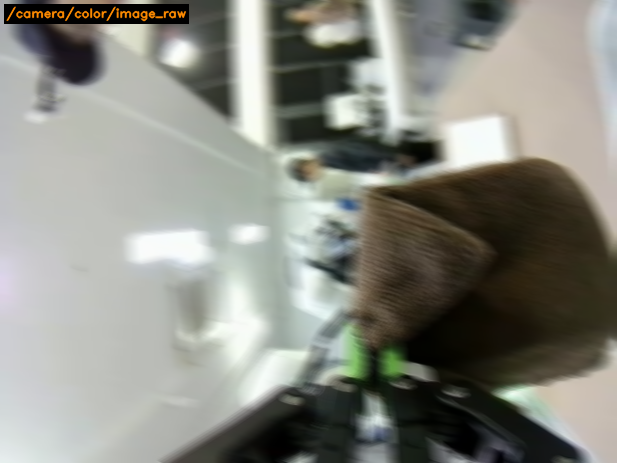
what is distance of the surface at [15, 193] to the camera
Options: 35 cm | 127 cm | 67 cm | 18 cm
127 cm
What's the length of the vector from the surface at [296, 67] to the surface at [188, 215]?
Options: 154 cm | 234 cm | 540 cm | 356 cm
356 cm
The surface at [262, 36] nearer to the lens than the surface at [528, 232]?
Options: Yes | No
No
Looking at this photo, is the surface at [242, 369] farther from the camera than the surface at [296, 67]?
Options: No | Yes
No
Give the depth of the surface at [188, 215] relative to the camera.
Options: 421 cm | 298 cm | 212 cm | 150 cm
298 cm
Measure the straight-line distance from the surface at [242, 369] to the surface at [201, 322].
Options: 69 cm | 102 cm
102 cm
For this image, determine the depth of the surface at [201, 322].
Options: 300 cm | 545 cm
300 cm
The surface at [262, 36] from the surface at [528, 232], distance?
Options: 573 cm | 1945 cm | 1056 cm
573 cm
